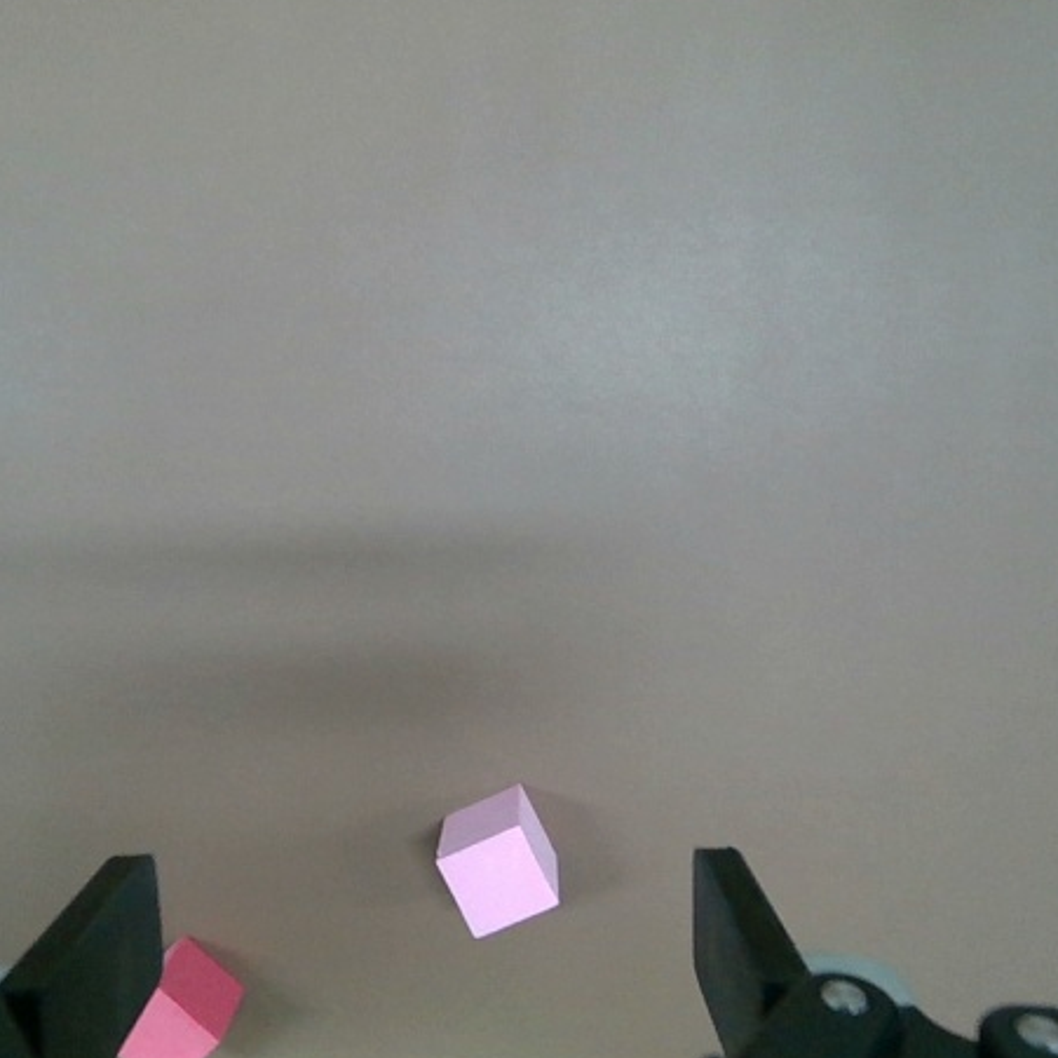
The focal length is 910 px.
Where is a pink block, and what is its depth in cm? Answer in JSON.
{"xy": [496, 857], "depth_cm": 57.4}
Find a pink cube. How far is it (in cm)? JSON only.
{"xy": [193, 1002], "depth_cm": 61.5}
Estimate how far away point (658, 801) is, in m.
0.63
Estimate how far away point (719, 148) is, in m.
0.57
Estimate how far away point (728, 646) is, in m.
0.61
